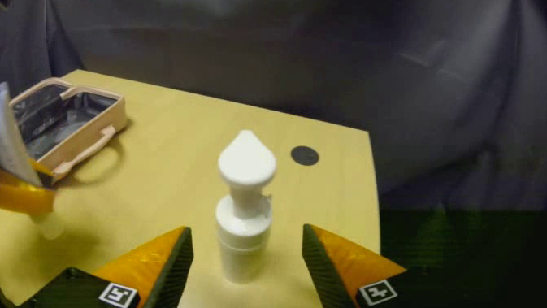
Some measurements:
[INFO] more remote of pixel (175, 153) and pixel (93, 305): pixel (175, 153)
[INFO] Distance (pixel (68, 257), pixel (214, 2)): 0.647 m
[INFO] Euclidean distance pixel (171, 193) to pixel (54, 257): 0.230 m
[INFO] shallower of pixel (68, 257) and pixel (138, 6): pixel (68, 257)
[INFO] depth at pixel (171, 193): 0.401 m
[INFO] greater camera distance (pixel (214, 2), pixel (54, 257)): pixel (214, 2)
